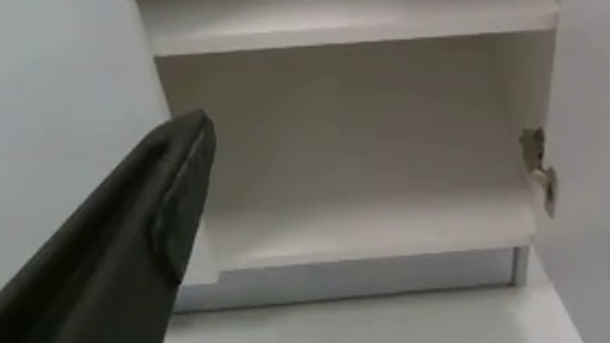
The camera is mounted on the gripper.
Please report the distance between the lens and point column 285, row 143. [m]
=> 0.927 m
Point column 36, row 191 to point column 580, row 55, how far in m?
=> 0.537 m
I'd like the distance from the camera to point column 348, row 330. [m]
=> 0.874 m
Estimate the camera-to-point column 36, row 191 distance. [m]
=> 0.760 m
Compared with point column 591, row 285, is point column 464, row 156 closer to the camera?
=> Nope
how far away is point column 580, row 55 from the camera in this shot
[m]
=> 0.578 m
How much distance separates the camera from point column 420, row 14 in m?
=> 0.630 m
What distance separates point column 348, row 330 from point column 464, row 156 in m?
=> 0.255 m
